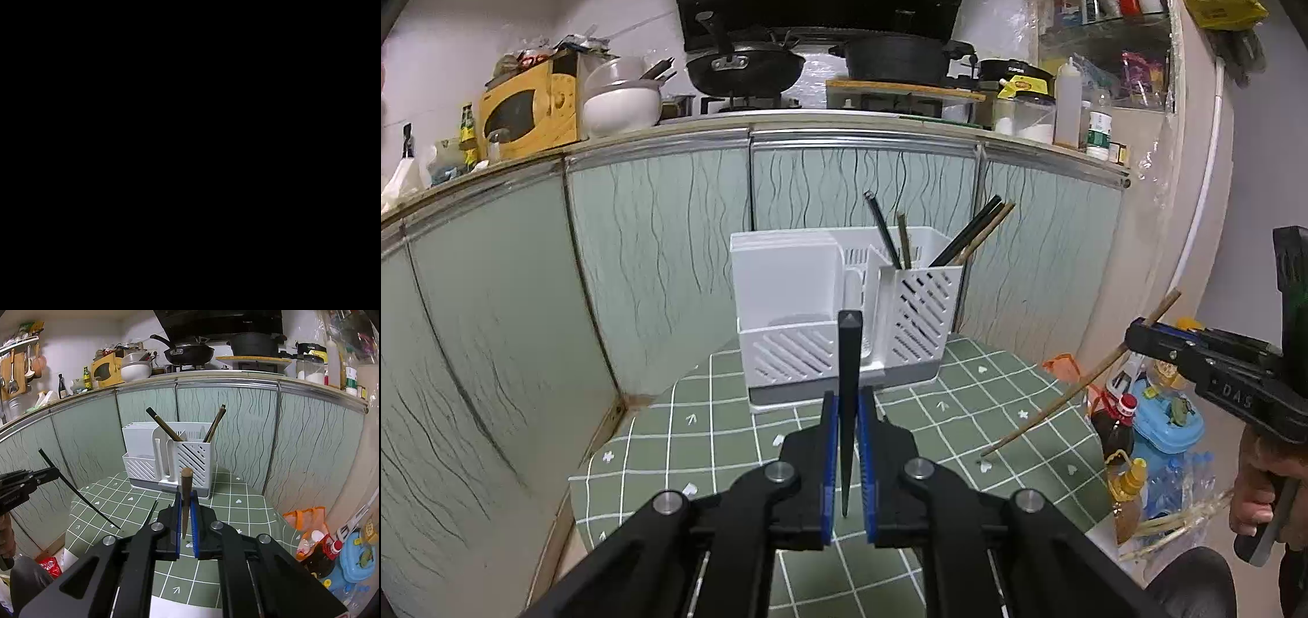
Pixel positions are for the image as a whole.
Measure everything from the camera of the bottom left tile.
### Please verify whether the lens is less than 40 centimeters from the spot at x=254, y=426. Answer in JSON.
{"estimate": false}

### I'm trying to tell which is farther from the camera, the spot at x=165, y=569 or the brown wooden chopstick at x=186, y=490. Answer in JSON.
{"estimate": "spot at x=165, y=569"}

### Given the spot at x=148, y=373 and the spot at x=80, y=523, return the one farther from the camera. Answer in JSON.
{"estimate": "spot at x=148, y=373"}

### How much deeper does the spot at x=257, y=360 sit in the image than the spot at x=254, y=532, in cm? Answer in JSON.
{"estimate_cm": 29.0}

